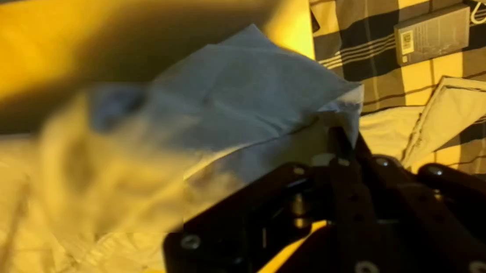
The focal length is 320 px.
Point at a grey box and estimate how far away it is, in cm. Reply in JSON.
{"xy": [433, 37], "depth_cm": 78.7}
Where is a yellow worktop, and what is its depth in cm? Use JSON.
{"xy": [40, 28], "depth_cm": 28.8}
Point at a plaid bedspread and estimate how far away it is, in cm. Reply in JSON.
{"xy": [351, 1], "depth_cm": 72.5}
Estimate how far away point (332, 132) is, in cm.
15.9
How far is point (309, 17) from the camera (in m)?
0.310
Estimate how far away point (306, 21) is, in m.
0.312
